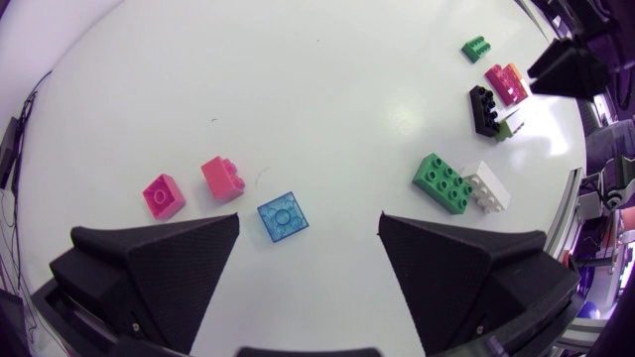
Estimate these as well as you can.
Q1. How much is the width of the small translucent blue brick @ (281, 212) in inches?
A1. 1.2 inches

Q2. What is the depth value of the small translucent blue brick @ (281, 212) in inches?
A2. 6.9 inches

